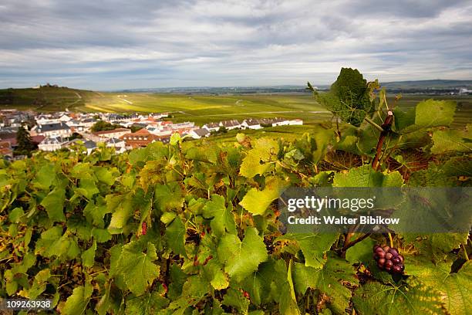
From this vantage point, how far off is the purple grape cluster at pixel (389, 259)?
68.4 centimeters
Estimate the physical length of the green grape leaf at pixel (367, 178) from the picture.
12.7 centimeters
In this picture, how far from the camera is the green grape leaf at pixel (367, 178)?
68.0 centimeters
